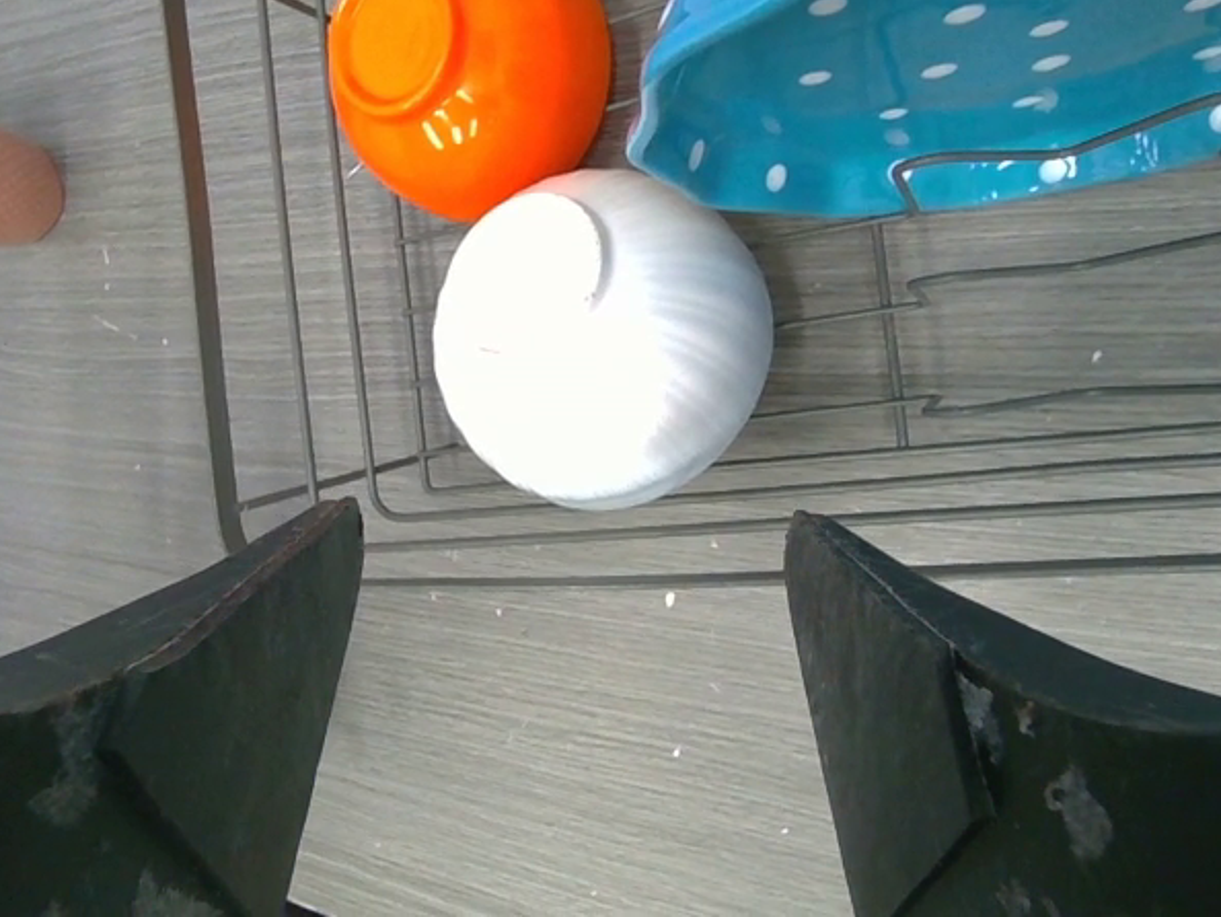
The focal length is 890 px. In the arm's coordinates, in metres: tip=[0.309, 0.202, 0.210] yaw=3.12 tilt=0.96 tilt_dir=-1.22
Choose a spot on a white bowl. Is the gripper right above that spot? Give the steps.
White bowl: pixel (607, 311)
Where the gripper would land: (826, 467)
Gap right in the image ≈ -0.040 m
Gap up in the image ≈ 0.048 m
Image right, in the arm's axes = (cos(yaw), sin(yaw)) = (cos(3.12), sin(3.12)) = (-1.000, 0.022)
Image up, in the arm's axes = (-sin(yaw), cos(yaw)) = (-0.022, -1.000)
Move = gap right × image right + gap up × image up = -0.040 × (-1.000, 0.022) + 0.048 × (-0.022, -1.000) = (0.039, -0.049) m
Target = tip + move = (0.309, 0.202) + (0.039, -0.049) = (0.348, 0.153) m
Length of the move = √(0.039² + (-0.049)²) = 0.063 m
Lined up (within 0.02 m)? 0.063 ≥ 0.02, so no
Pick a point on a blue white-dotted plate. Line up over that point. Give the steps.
Blue white-dotted plate: pixel (940, 68)
Where the gripper would land: (826, 467)
Gap right in the image ≈ 0.049 m
Gap up in the image ≈ 0.102 m
Image right, in the arm's axes = (cos(yaw), sin(yaw)) = (cos(3.12), sin(3.12)) = (-1.000, 0.022)
Image up, in the arm's axes = (-sin(yaw), cos(yaw)) = (-0.022, -1.000)
Move = gap right × image right + gap up × image up = 0.049 × (-1.000, 0.022) + 0.102 × (-0.022, -1.000) = (-0.051, -0.101) m
Target = tip + move = (0.309, 0.202) + (-0.051, -0.101) = (0.258, 0.101) m
Length of the move = √((-0.051)² + (-0.101)²) = 0.113 m
Lined up to begin with (within 0.02 m)? 0.113 ≥ 0.02, so no
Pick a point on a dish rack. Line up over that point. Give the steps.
Dish rack: pixel (872, 432)
Where the gripper would land: (826, 467)
Gap right in the image ≈ 0.017 m
Gap up in the image ≈ 0.012 m
Image right, in the arm's axes = (cos(yaw), sin(yaw)) = (cos(3.12), sin(3.12)) = (-1.000, 0.022)
Image up, in the arm's axes = (-sin(yaw), cos(yaw)) = (-0.022, -1.000)
Move = gap right × image right + gap up × image up = 0.017 × (-1.000, 0.022) + 0.012 × (-0.022, -1.000) = (-0.017, -0.012) m
Target = tip + move = (0.309, 0.202) + (-0.017, -0.012) = (0.292, 0.190) m
Length of the move = √((-0.017)² + (-0.012)²) = 0.021 m
Lined up to begin with (within 0.02 m)? 0.021 ≥ 0.02, so no
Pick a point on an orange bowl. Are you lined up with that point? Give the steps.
Orange bowl: pixel (467, 42)
Where the gripper would land: (826, 467)
Gap right in the image ≈ -0.099 m
Gap up in the image ≈ 0.142 m
Image right, in the arm's axes = (cos(yaw), sin(yaw)) = (cos(3.12), sin(3.12)) = (-1.000, 0.022)
Image up, in the arm's axes = (-sin(yaw), cos(yaw)) = (-0.022, -1.000)
Move = gap right × image right + gap up × image up = -0.099 × (-1.000, 0.022) + 0.142 × (-0.022, -1.000) = (0.096, -0.144) m
Target = tip + move = (0.309, 0.202) + (0.096, -0.144) = (0.405, 0.058) m
Length of the move = √(0.096² + (-0.144)²) = 0.173 m
Lined up (within 0.02 m)? 0.173 ≥ 0.02, so no
